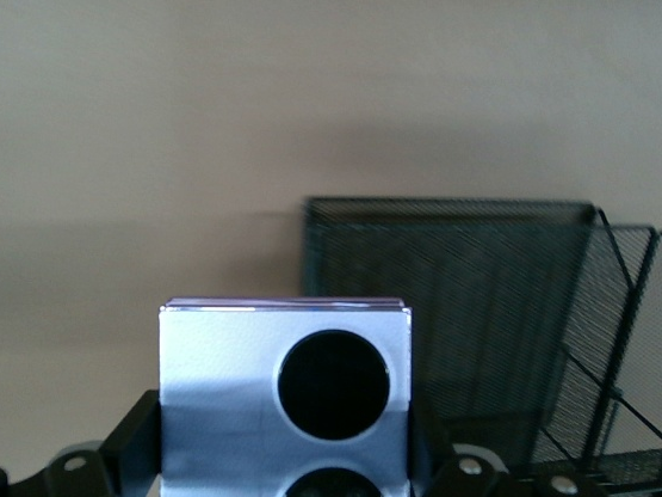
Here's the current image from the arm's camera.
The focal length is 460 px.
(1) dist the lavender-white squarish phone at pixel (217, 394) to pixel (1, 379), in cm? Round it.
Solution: 30 centimetres
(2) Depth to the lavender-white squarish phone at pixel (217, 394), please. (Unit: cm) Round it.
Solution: 14 centimetres
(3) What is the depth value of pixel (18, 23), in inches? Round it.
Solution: 11 inches
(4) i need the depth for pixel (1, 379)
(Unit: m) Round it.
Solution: 0.34 metres
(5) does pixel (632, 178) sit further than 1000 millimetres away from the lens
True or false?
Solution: false
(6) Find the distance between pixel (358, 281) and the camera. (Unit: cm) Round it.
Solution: 37 centimetres
